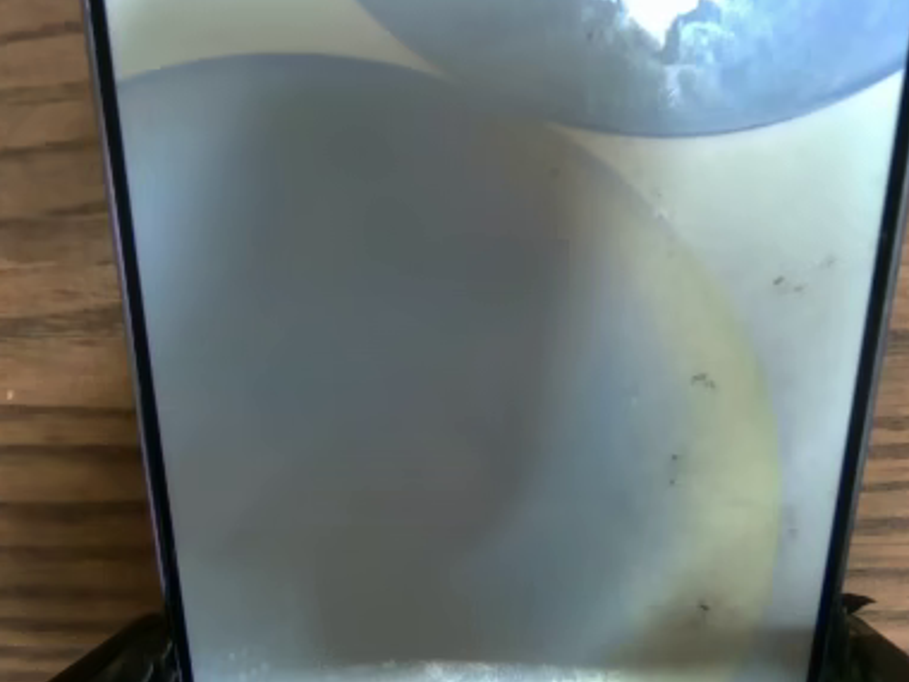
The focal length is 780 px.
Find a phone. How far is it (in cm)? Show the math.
Position in the image: (510, 180)
Edges: (137, 385), (871, 385)
Size in pixels = 871 - 137 = 734 px
True size ≈ 7.6 cm
Depth = focal length * true size / size in pixels = 780 * 7.6 / 734 = 8.1 cm
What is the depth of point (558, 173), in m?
0.073
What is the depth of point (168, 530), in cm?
8.5
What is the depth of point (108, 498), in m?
0.093
